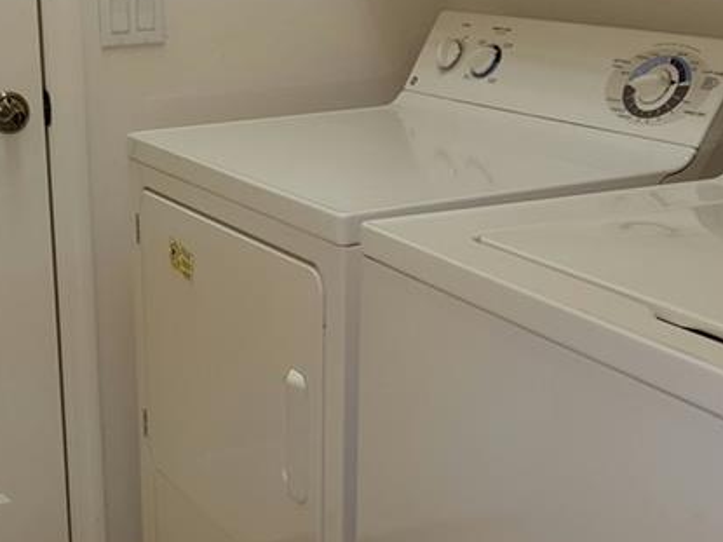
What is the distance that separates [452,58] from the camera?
2216 millimetres

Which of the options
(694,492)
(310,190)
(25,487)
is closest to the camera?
(694,492)

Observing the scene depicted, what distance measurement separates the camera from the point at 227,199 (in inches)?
66.4

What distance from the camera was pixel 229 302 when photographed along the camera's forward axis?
1.72 meters

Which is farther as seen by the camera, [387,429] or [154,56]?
[154,56]

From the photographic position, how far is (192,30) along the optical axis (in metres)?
2.18

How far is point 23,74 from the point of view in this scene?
2.03 m

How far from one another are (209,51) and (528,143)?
630mm

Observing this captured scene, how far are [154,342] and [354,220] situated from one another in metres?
0.68

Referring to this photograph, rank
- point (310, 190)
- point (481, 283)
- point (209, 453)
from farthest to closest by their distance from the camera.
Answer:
1. point (209, 453)
2. point (310, 190)
3. point (481, 283)

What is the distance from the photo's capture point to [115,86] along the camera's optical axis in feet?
6.97

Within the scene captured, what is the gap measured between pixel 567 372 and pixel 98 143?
1212 mm

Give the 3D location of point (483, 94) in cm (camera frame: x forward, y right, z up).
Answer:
(212, 19, 29)

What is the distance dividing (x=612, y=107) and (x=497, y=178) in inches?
12.6

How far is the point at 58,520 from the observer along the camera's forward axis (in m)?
2.26

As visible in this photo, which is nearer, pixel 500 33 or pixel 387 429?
pixel 387 429

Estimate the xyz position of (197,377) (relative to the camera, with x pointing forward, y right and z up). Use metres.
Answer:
(1.85, -0.24, -0.16)

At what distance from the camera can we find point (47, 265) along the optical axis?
213 centimetres

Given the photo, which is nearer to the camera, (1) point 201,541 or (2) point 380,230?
(2) point 380,230

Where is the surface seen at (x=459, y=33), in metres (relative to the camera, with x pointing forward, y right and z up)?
(2.24, 0.16, 0.41)

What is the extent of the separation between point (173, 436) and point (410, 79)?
79 cm

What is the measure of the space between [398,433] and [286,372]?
0.24 metres

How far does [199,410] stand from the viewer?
6.12 feet
